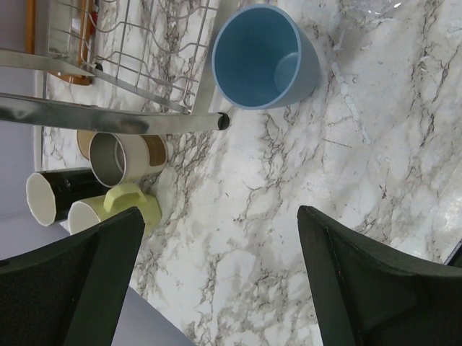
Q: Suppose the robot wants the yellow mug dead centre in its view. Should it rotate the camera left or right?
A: Left.
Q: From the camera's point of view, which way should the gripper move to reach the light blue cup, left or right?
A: Right.
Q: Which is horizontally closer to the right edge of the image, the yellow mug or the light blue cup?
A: The light blue cup.
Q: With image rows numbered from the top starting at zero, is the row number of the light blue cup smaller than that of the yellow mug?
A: Yes.
